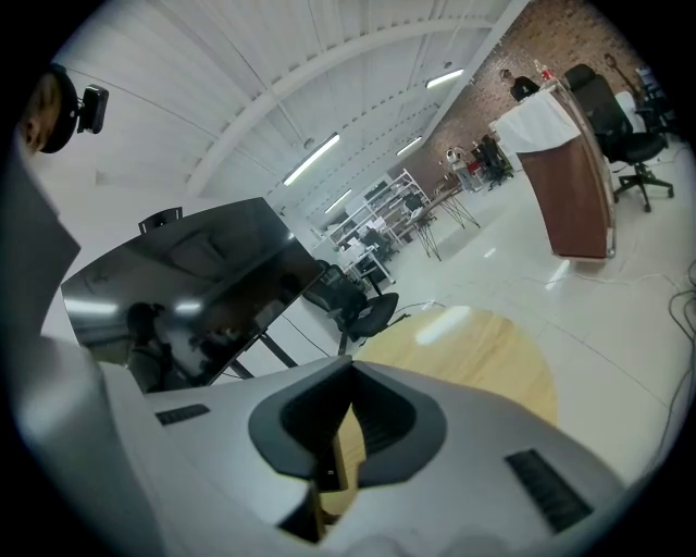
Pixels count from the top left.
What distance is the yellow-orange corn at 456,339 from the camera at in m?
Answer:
yellow-orange corn not found
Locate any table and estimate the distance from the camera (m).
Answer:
480,349, 0.24 metres
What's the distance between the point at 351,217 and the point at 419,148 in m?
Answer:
2.66
